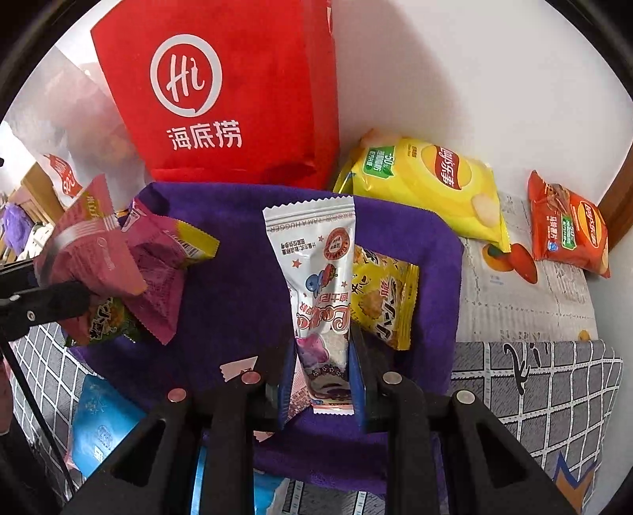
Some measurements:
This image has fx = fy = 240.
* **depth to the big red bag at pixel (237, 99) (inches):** 5.8
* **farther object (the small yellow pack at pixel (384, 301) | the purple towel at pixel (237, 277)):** purple towel
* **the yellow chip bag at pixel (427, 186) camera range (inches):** 8.0
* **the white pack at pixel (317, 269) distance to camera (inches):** 3.9
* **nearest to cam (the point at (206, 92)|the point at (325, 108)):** point at (206, 92)
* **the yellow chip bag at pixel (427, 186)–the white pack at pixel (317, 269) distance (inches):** 6.4
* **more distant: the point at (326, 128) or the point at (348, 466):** point at (326, 128)
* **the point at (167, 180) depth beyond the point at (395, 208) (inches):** 1.8
